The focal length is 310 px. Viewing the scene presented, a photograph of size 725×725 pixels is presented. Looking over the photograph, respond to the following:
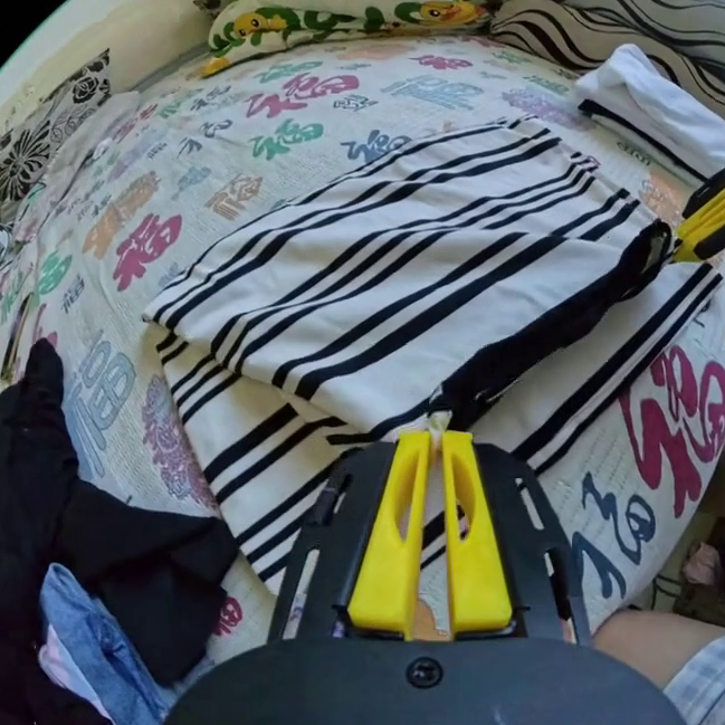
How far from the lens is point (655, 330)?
0.217 metres

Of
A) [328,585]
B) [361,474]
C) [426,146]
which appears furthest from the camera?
[426,146]

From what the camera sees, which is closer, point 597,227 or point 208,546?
point 208,546

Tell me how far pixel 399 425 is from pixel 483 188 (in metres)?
0.268

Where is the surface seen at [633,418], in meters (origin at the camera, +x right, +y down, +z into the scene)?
(0.228, 0.038, 0.197)

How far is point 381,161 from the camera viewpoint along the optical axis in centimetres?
32.5

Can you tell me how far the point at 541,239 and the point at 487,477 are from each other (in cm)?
25.8

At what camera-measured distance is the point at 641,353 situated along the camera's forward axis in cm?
21.2

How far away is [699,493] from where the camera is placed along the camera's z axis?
161 millimetres

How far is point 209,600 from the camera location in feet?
0.626

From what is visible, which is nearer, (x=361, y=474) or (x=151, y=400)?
(x=361, y=474)

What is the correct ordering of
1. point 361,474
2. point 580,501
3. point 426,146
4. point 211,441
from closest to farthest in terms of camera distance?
point 361,474 < point 580,501 < point 211,441 < point 426,146

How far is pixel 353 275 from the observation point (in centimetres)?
26.3

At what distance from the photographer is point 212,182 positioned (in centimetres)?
38.4

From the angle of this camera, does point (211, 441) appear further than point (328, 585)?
Yes

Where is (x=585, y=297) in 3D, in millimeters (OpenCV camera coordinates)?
(164, -57, 198)

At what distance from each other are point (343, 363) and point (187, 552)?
0.185 meters

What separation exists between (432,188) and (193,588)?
419 millimetres

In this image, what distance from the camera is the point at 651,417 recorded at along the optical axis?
0.194 metres

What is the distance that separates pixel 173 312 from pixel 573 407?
35.8 centimetres

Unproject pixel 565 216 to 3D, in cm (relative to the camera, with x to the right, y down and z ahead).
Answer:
(20.5, -17.0, 27.7)

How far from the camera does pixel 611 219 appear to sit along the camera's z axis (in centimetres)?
27.0

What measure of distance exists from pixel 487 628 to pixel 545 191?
1.309 ft
